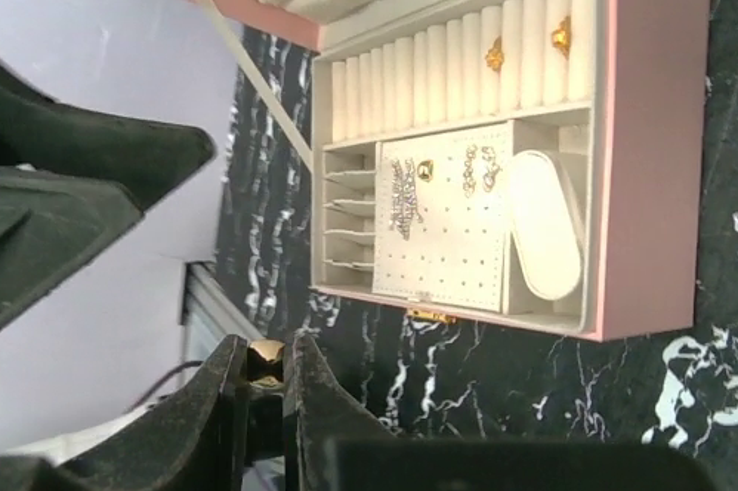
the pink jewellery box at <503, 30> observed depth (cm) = 33.1
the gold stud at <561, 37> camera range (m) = 0.296
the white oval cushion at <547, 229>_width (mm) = 33
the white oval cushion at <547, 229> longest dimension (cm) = 6.9
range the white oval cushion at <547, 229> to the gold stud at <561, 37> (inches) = 3.5
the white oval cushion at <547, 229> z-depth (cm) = 29.2
